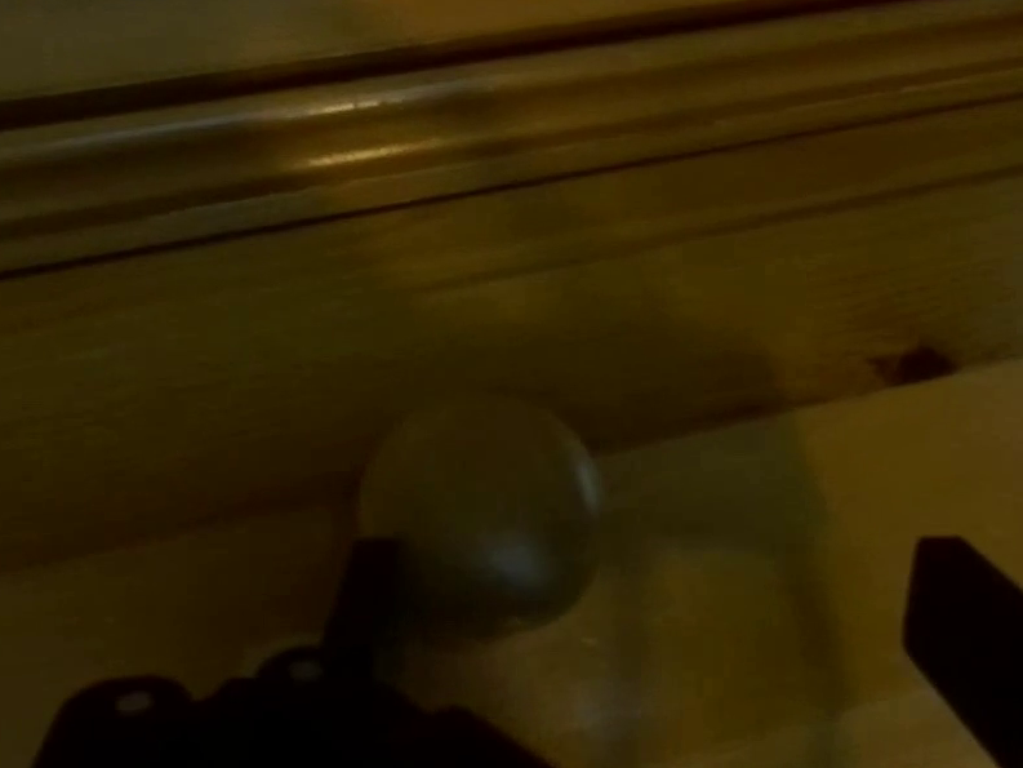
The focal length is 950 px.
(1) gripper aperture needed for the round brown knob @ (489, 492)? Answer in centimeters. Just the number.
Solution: 4.2
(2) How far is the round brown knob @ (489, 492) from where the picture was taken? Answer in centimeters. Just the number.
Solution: 16.4
